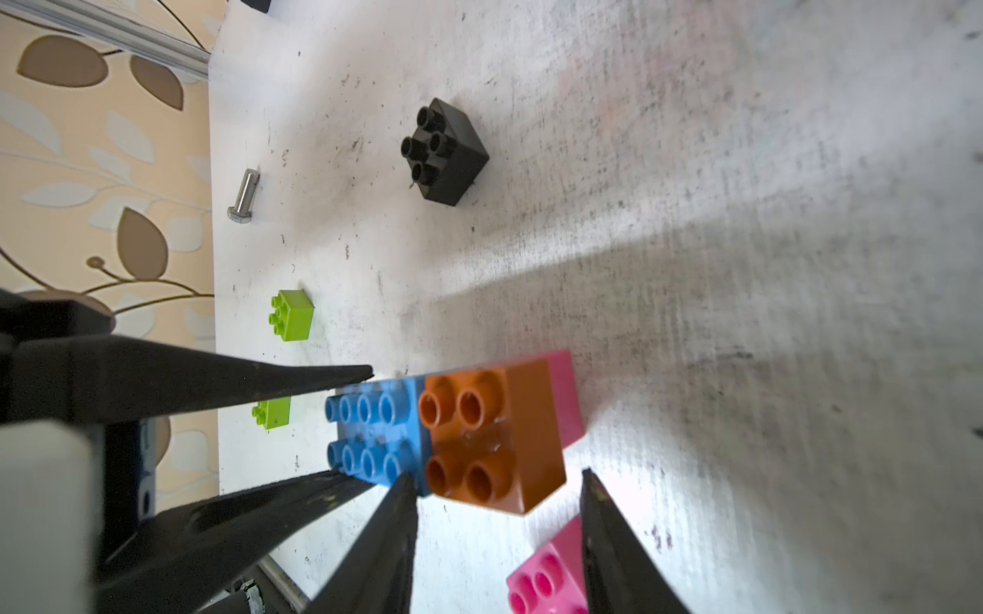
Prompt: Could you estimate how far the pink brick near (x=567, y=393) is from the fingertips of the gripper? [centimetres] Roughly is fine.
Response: 4

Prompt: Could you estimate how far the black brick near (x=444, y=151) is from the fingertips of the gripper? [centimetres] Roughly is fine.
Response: 13

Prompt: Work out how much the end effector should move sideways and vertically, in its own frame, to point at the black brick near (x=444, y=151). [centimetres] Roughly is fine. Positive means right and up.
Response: [-3, 7]

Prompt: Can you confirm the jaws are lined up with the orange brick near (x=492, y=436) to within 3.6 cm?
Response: yes

